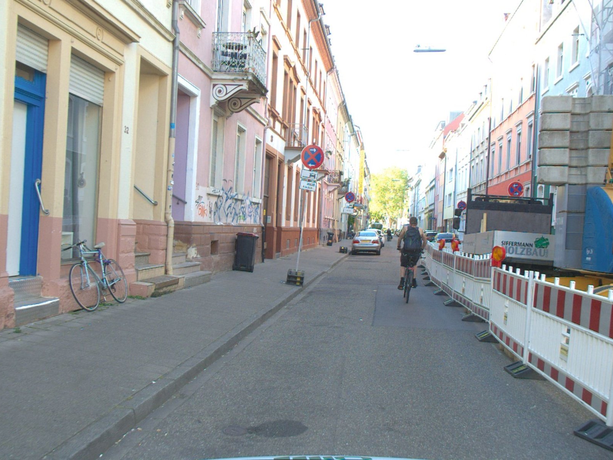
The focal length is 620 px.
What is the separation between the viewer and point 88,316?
7762mm

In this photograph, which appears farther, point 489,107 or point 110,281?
point 489,107

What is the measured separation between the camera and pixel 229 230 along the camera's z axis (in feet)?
55.0

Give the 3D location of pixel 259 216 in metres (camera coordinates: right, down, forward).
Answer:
(-1.61, -0.45, 21.31)

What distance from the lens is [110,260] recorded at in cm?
933

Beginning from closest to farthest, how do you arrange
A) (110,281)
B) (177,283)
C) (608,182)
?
1. (110,281)
2. (608,182)
3. (177,283)

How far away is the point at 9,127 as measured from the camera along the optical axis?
22.5 ft

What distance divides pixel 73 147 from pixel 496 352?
22.4 feet

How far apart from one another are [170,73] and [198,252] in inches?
158

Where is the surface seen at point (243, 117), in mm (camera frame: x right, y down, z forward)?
(-1859, -3167, 18192)

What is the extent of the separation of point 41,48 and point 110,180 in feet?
7.59

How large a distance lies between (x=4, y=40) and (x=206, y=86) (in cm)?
776

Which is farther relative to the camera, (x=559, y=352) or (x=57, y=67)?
(x=57, y=67)

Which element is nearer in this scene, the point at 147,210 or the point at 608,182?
the point at 608,182

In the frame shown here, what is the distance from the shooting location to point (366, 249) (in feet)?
124

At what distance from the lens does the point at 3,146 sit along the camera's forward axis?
22.0ft

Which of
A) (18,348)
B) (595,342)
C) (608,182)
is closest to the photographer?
(595,342)

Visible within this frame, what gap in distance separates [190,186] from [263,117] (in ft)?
24.7

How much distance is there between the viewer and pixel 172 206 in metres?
13.7

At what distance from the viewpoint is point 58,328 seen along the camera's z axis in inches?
275

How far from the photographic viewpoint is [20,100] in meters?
7.68

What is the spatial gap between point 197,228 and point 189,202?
622 mm

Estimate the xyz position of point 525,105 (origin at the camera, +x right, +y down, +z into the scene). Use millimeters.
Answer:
(12445, -6745, 35556)
